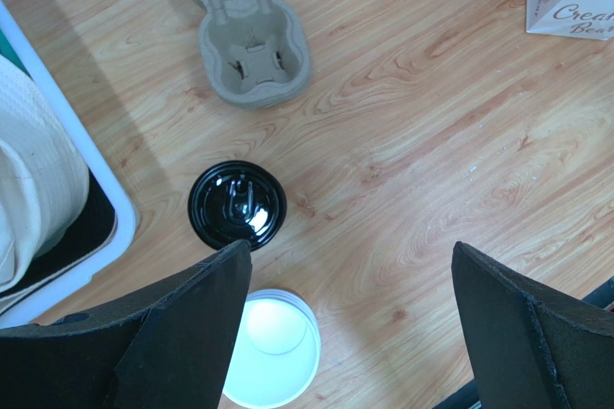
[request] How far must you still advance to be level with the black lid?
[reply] Approx. 146mm.
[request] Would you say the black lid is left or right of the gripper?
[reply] Left.
